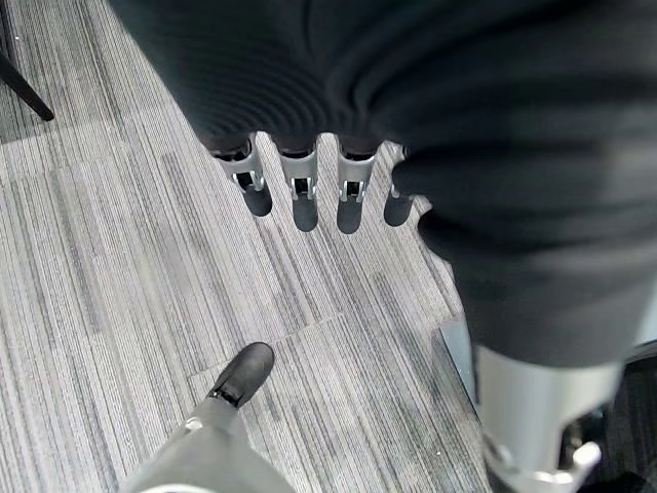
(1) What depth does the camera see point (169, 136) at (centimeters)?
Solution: 63.3cm
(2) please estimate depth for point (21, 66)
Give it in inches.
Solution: 24.3in
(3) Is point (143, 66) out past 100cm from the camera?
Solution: no
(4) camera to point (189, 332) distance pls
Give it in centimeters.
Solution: 56.8cm
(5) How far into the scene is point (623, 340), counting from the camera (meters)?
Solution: 0.067m
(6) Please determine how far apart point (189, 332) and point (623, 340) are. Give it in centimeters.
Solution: 60.2cm
